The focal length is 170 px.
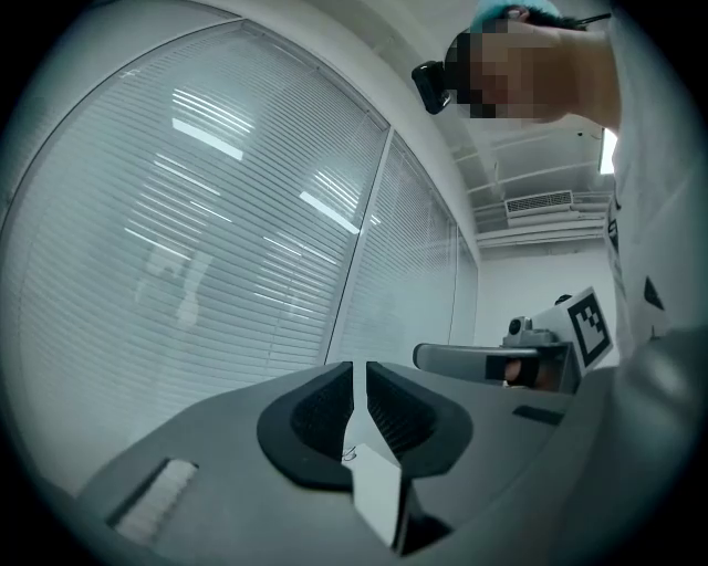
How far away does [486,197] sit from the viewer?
5.955ft

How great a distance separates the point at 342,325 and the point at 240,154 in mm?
560

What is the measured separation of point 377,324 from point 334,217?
423mm

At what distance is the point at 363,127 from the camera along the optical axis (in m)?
0.645

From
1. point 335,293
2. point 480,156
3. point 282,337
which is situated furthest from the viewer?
point 480,156

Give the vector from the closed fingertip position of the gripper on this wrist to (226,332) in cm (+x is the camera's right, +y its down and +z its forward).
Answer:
(-29.9, 5.9, 20.5)

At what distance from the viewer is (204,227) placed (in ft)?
0.934

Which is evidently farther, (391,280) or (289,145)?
(391,280)

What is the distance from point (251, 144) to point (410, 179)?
0.871 meters

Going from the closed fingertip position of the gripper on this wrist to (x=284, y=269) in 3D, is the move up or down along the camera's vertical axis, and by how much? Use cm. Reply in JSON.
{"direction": "up", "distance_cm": 8.8}

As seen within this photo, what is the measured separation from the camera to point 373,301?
2.041 ft

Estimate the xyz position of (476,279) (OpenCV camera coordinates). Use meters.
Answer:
(1.555, -0.043, 1.867)

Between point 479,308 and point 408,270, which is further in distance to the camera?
point 479,308

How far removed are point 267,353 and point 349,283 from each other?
301 millimetres

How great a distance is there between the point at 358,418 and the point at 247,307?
1.921ft

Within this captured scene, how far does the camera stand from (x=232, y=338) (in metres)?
0.324

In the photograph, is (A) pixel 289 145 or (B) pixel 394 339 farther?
(B) pixel 394 339

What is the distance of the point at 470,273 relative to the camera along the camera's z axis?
1662mm

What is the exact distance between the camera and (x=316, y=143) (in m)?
0.478

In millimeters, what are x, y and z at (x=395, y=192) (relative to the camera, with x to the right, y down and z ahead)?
(204, -452, 769)

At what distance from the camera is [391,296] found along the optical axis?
2.272ft

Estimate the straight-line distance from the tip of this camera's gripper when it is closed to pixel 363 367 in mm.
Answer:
532

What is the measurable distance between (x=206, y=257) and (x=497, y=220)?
3.011 metres

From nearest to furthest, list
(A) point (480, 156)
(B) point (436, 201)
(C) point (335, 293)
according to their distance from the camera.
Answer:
(C) point (335, 293)
(B) point (436, 201)
(A) point (480, 156)

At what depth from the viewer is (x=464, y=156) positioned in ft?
5.126

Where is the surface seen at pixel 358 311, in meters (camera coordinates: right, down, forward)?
(0.014, 0.100, 0.571)

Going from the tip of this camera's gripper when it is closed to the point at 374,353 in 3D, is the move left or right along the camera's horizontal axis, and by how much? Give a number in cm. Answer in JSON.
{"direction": "right", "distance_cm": 6.8}
